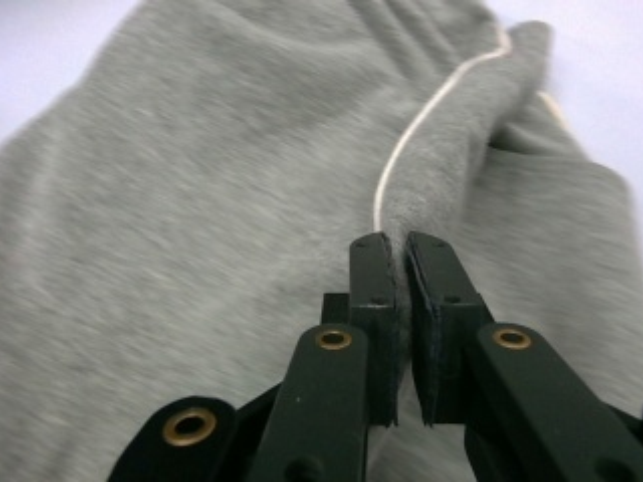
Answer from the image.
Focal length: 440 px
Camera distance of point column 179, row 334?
approx. 0.124m
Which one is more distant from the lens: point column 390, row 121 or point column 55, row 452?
point column 390, row 121
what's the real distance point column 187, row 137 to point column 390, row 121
approx. 0.077m
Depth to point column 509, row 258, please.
approx. 0.139m
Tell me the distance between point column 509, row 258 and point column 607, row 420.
approx. 0.095m
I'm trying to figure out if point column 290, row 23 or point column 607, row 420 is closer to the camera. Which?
point column 607, row 420
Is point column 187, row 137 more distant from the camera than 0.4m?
no
